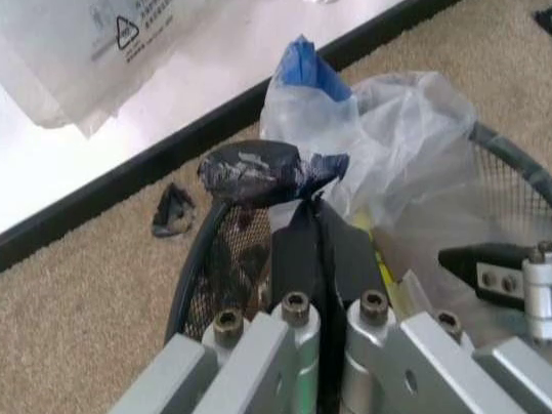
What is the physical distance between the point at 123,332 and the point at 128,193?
5.76 inches

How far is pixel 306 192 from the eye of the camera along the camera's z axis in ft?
0.42

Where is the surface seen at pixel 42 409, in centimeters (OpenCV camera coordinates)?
(-28.9, 18.8, 41.3)

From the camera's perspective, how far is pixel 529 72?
513 mm

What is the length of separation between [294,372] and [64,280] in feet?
1.58

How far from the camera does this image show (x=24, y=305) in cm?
45.3

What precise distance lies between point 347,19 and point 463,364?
18.31 inches

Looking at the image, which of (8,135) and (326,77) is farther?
(8,135)

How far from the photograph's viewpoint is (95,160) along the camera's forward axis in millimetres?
420

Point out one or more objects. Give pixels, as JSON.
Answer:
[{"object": "bag", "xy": [410, 146]}]

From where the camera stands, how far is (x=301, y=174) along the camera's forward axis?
125mm

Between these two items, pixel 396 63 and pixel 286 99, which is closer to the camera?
pixel 286 99

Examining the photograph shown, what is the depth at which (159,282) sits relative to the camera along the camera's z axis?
1.484 ft

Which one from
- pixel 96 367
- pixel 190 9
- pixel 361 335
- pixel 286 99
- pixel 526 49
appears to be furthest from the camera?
pixel 526 49

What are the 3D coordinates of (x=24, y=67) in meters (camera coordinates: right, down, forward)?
(-0.152, -0.063, 0.205)

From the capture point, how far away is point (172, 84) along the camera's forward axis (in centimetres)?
39.9

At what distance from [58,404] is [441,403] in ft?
1.60

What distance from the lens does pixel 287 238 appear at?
0.374 feet
